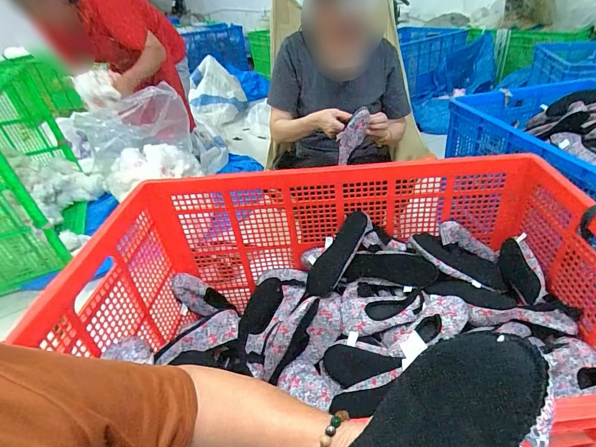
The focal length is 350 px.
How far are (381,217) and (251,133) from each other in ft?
6.33

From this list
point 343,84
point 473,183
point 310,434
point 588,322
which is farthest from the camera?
point 343,84

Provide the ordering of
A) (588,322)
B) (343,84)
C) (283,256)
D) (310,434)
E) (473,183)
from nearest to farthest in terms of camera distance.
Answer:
(310,434) → (588,322) → (473,183) → (283,256) → (343,84)

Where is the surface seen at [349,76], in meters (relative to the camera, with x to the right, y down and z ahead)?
(0.202, -0.550, 1.383)

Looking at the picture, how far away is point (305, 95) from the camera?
4.394ft

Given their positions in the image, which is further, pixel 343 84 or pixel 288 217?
pixel 343 84

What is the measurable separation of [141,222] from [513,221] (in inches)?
38.94

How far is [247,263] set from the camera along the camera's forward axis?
42.55 inches

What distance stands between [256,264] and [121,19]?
1042mm

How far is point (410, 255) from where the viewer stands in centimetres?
92.6

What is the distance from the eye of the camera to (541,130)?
1.22 m

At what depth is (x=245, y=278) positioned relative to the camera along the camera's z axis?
43.65 inches

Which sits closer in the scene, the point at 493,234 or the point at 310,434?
the point at 310,434

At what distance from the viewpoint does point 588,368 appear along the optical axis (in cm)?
59.7

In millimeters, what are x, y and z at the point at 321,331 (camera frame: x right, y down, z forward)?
(54, 247, 783)

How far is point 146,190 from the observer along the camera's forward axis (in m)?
0.95

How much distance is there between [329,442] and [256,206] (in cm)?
72.1

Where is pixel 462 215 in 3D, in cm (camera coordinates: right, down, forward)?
(46.9, -2.0, 96.8)

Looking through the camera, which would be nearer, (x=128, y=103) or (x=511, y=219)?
(x=511, y=219)

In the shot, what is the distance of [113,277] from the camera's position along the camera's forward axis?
2.517ft

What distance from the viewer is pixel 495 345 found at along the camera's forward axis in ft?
0.67

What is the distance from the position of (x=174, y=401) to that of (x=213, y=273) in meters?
0.79

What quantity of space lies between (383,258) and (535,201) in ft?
1.45
